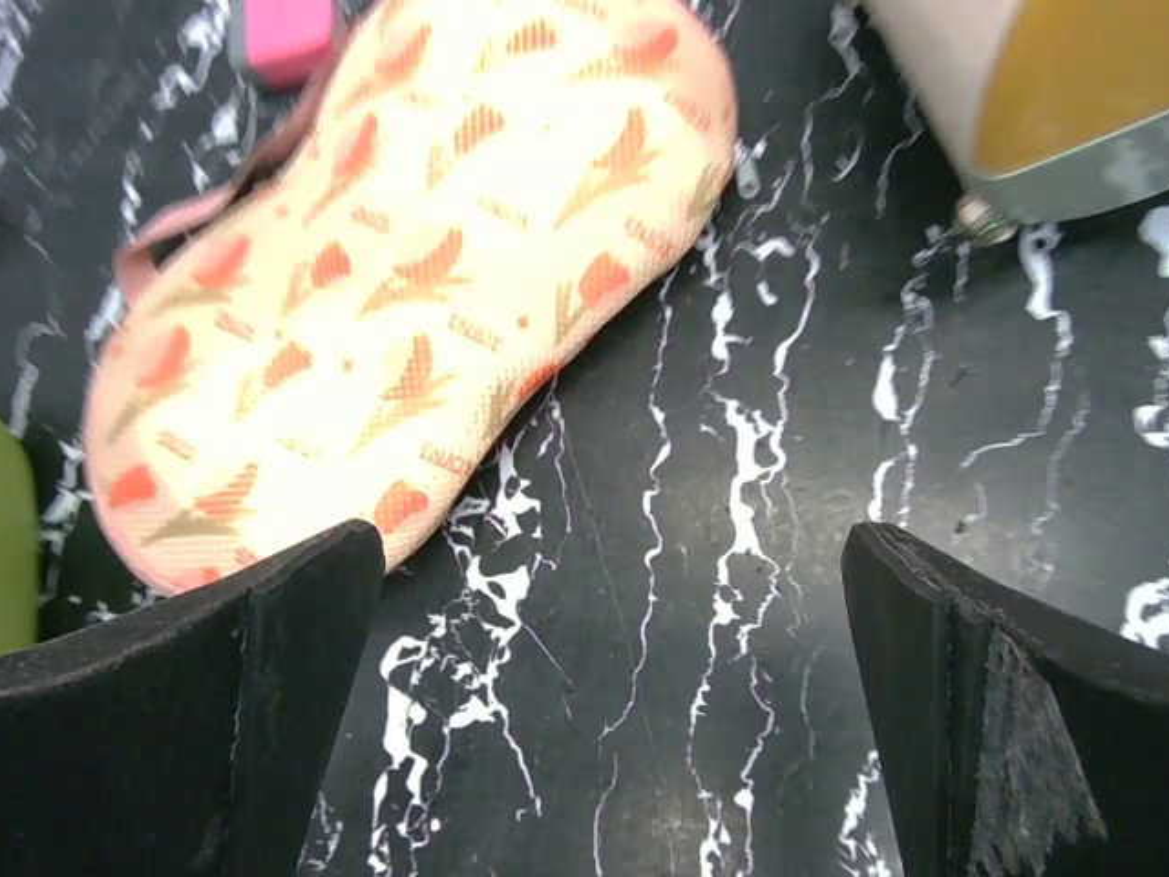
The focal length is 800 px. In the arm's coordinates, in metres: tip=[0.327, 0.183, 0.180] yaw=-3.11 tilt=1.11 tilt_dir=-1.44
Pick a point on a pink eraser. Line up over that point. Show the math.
Pink eraser: at (273, 46)
Going straight down, the gripper lands at: (708, 583)
Offset right in the image ≈ -0.200 m
Offset up in the image ≈ 0.254 m
Image right, in the arm's axes = (cos(yaw), sin(yaw)) = (cos(-3.11), sin(-3.11)) = (-1.000, -0.032)
Image up, in the arm's axes = (-sin(yaw), cos(yaw)) = (0.032, -1.000)
Move = offset right * image right + offset up * image up = -0.200 * (-1.000, -0.032) + 0.254 * (0.032, -1.000) = (0.208, -0.248) m
Goal = tip + move = (0.327, 0.183) + (0.208, -0.248) = (0.535, -0.065) m
Length of the move = sqrt(0.208^2 + (-0.248)^2) = 0.324 m
Lined up before the move (within 0.02 m)? 0.324 >= 0.02, so no
